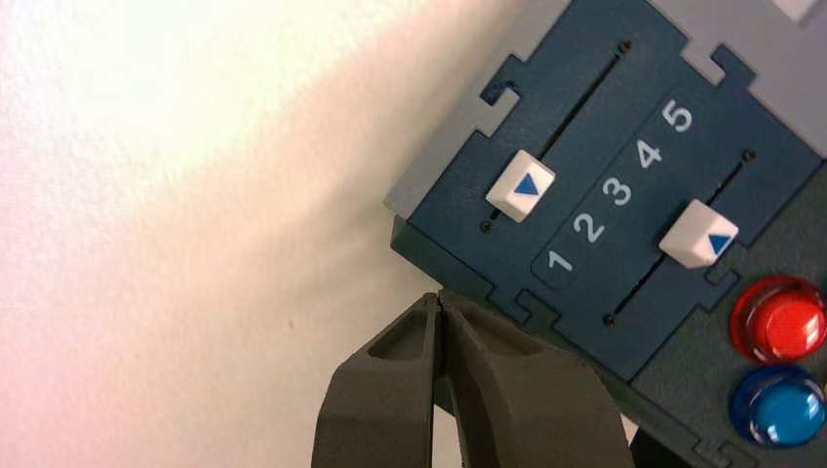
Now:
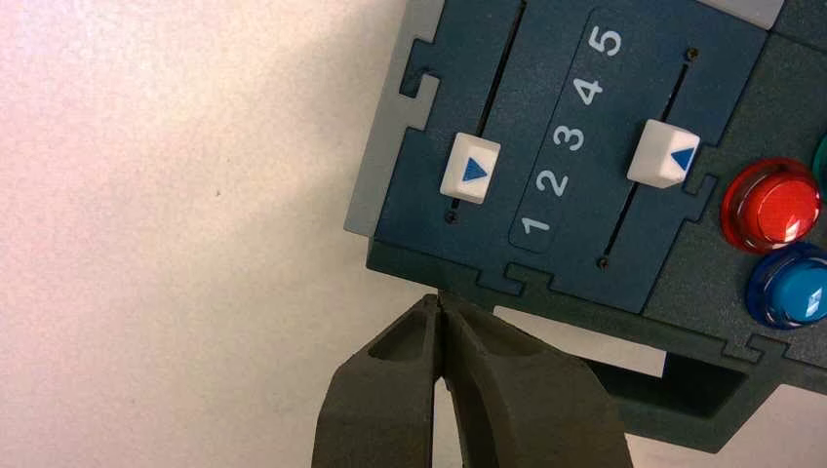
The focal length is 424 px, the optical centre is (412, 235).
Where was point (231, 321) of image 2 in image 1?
[299, 431]
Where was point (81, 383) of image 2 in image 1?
out of view
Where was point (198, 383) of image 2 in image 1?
out of view
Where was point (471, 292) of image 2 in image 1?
moved
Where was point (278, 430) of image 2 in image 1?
out of view
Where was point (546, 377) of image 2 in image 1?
on the gripper
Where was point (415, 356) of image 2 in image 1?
on the gripper
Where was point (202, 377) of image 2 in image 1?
out of view
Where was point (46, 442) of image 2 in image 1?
out of view
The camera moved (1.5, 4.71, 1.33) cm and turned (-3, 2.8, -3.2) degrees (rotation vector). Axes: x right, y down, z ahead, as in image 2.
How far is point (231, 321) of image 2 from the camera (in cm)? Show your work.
Match in image 1: (299, 431)
Lens distortion: small
Without the rotation = (299, 431) rotated by (3, -2.8, 3.2) degrees = (269, 400)
Shift in y = 400 - 321 = 79 px
Pixels from centre = 400 - 235 = 165 px
Depth = (focal length * move down - pixels from centre * move ahead) / shift = (424 * 4.71 - 165 * 1.33) / 79 = (1997.04 - 219.45) / 79 = 1777.59 / 79 = 22.5 cm
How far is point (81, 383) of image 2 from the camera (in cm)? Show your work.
Match in image 1: out of view, so can't triangulate
Depth by eye ≈ 22.0 cm
